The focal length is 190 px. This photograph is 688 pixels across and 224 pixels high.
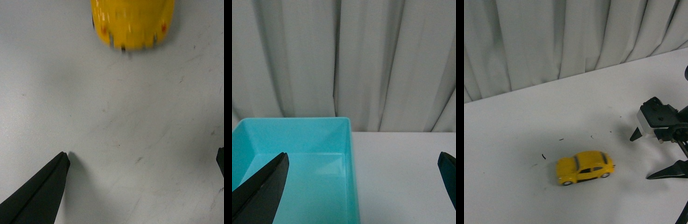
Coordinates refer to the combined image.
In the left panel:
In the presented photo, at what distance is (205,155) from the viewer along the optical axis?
0.353 feet

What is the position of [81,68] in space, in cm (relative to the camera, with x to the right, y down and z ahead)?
(-1.7, -2.5, 10.8)

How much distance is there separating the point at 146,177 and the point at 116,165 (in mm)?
19

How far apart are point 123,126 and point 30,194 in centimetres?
5.7

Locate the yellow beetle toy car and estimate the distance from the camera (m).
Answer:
(132,21), 0.091 m

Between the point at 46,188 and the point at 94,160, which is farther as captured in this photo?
the point at 94,160

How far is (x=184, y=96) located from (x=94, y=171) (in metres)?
0.068

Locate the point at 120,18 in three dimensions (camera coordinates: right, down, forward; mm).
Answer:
(4, -45, 90)

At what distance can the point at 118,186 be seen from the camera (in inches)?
4.14

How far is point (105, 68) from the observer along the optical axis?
108 millimetres

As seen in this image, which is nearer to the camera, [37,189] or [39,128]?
[37,189]

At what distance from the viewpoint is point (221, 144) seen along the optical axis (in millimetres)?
108

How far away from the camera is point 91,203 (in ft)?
0.340

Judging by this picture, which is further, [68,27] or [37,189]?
[68,27]

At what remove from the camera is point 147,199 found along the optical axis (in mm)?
106

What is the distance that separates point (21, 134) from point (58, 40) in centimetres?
5.8

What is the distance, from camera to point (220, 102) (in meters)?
0.111

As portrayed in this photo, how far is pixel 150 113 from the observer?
0.355 ft
